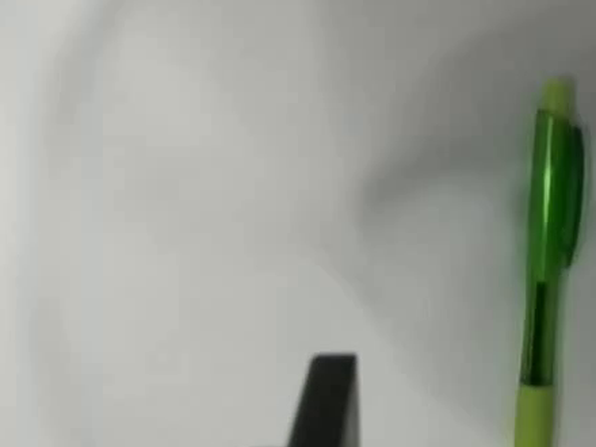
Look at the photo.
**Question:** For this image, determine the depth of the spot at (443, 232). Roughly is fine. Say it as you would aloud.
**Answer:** Two hundred seventy-four millimetres.

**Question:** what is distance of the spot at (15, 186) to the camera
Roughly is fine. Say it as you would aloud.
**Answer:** Two hundred seventy-seven millimetres.

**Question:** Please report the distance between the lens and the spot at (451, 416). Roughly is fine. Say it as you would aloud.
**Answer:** Two hundred eighty-eight millimetres.

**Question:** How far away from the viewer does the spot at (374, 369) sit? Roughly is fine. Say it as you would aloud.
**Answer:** Two hundred eighty-five millimetres.

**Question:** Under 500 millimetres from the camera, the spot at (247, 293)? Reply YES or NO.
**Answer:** YES.

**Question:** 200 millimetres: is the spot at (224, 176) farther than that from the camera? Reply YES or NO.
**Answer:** YES.

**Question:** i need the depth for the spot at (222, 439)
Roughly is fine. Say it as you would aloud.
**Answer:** Two hundred ninety-three millimetres.

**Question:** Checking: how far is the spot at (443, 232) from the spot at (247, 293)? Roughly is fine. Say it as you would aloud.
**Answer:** Fifty-seven millimetres.

